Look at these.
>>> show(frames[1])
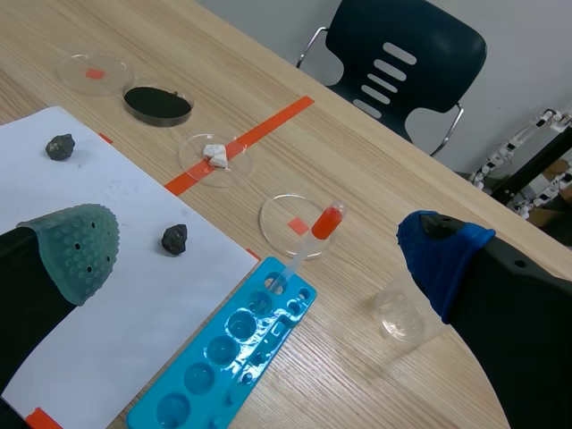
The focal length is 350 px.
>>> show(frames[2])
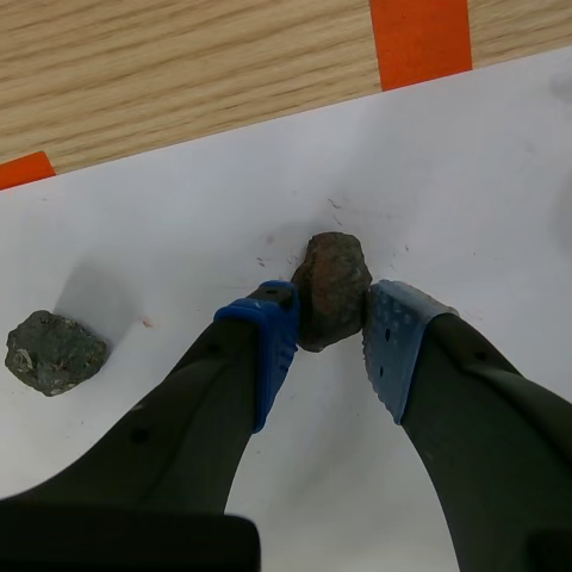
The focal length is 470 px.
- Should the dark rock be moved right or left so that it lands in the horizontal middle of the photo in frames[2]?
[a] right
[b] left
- [a]
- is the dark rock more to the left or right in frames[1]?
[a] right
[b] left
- [b]
